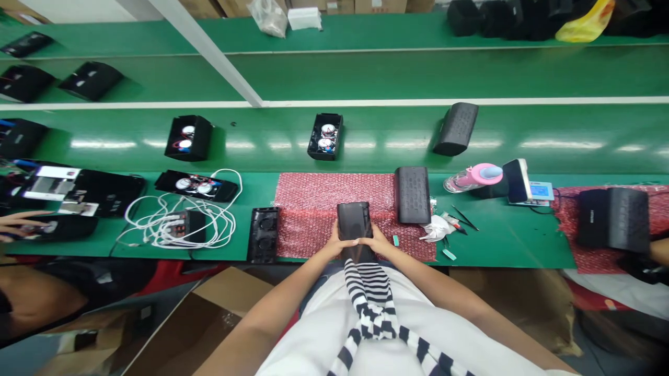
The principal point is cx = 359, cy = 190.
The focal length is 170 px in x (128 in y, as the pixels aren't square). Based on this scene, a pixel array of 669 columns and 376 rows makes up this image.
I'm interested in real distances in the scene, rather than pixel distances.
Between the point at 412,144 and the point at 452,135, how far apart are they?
0.145m

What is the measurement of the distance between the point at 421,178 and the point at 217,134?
838 mm

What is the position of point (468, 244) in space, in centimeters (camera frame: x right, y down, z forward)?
(35.4, 23.3, 53.6)

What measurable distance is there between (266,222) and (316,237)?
18.1cm

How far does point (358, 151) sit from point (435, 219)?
1.380ft

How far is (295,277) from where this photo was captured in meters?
0.358

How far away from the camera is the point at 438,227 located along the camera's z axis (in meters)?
0.488

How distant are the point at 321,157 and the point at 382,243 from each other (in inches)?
16.96

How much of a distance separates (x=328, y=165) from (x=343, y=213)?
292 mm

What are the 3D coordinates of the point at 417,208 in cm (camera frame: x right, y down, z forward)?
(16.2, 6.5, 46.1)

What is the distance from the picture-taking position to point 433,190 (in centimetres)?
59.1

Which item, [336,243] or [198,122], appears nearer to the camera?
[336,243]

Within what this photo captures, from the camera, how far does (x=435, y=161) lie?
0.633 metres

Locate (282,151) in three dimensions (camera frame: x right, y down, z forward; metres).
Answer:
(-0.307, -0.207, 0.656)

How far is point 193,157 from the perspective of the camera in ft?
2.001

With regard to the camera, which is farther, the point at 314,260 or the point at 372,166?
the point at 372,166

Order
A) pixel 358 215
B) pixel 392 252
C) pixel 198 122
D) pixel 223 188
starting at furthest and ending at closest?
1. pixel 198 122
2. pixel 223 188
3. pixel 358 215
4. pixel 392 252

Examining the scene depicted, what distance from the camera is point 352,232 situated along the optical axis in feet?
1.452

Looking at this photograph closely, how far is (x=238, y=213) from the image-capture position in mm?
579

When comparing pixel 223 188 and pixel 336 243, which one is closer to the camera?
pixel 336 243

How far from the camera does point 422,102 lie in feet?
2.151

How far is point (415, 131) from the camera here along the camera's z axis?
65.4 cm

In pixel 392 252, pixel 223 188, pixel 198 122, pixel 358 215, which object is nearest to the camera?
pixel 392 252
